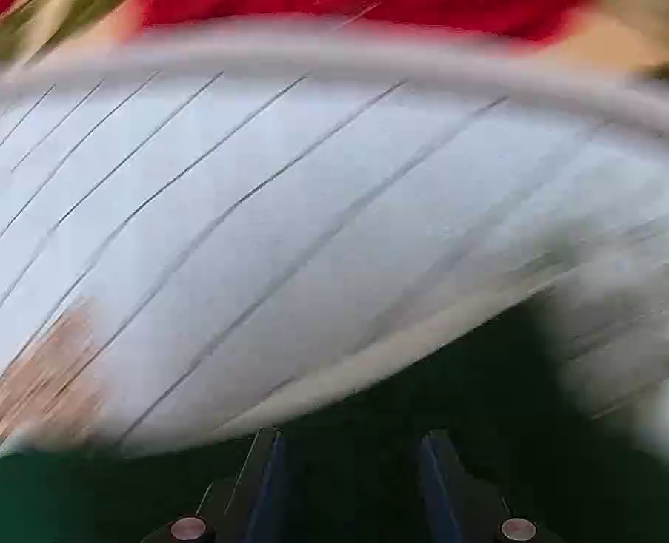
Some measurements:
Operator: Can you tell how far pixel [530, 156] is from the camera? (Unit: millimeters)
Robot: 163
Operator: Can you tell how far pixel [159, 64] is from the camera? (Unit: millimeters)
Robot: 212
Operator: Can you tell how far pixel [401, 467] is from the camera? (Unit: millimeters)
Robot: 137
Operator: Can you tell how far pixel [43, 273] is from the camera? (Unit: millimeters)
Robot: 188
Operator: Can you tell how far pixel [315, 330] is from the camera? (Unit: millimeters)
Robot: 159
